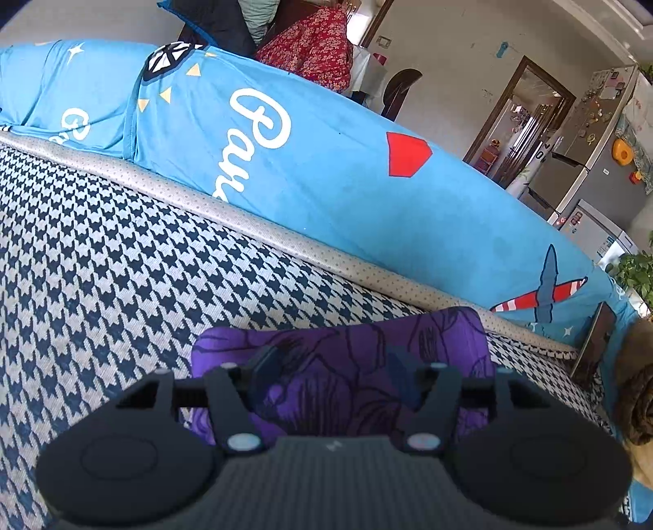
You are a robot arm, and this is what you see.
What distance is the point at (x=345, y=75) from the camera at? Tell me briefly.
From the viewpoint of this photo, the point at (x=345, y=75) is 1005 mm away.
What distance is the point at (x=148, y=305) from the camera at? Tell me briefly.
From the viewpoint of this photo, the point at (x=148, y=305) is 211 mm away.
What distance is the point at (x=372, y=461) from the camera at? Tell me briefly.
From the viewpoint of this photo, the point at (x=372, y=461) is 53 mm away.
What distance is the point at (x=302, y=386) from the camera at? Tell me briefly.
From the viewpoint of this photo, the point at (x=302, y=386) is 153 mm away.
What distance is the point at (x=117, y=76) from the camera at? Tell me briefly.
From the viewpoint of this photo, the point at (x=117, y=76) is 253 mm away.
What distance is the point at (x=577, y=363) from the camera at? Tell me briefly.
From the viewpoint of this photo, the point at (x=577, y=363) is 399 mm away.
